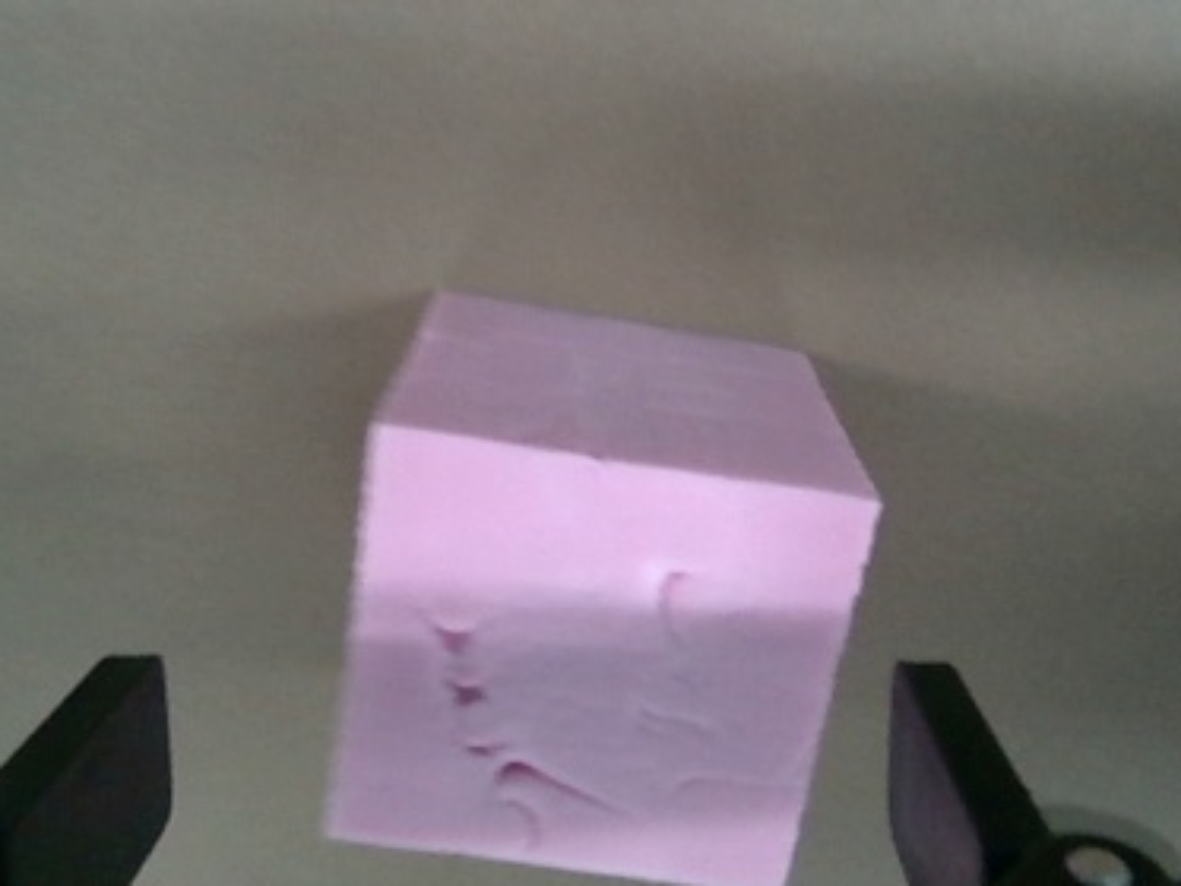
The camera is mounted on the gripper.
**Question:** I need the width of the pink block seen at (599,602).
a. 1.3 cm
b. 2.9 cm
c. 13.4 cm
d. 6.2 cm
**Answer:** d. 6.2 cm

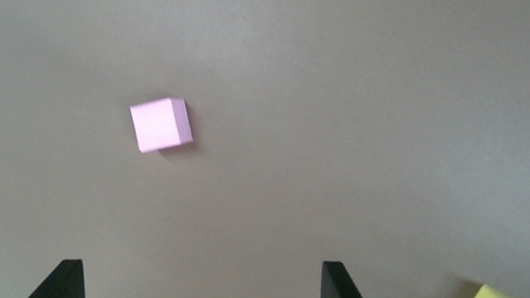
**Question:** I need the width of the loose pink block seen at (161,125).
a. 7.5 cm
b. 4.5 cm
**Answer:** a. 7.5 cm

